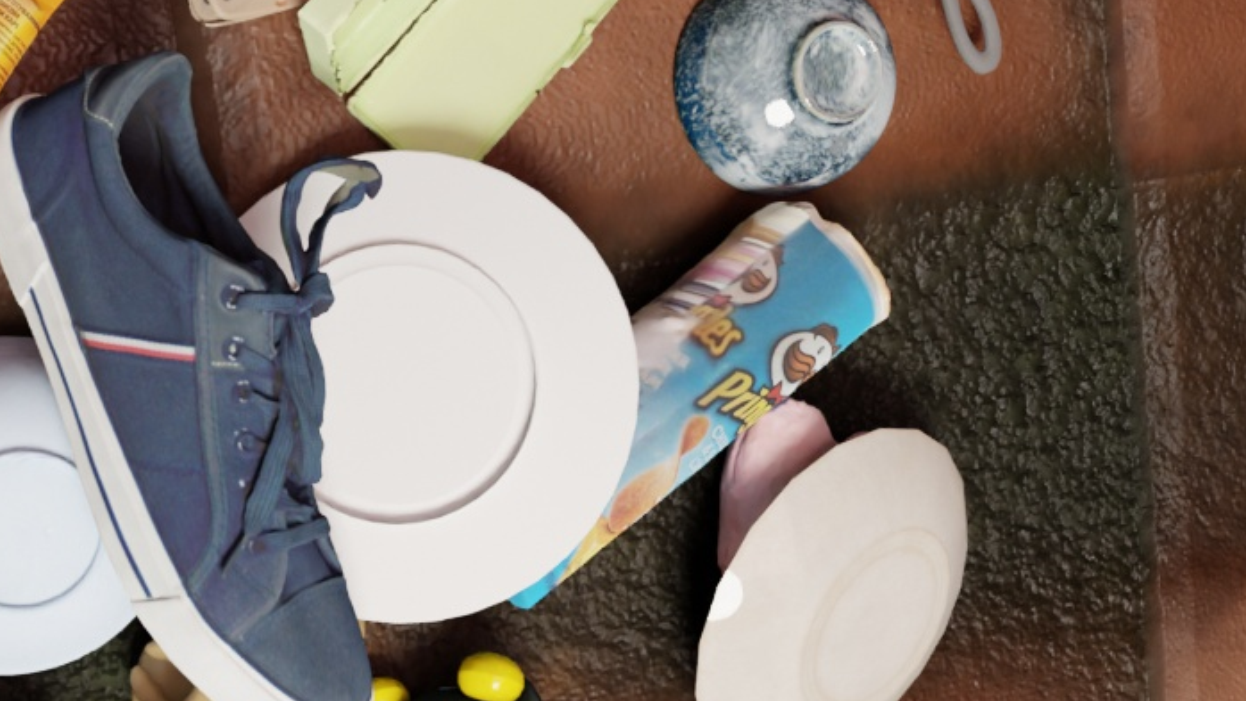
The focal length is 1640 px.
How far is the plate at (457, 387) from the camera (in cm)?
71.7
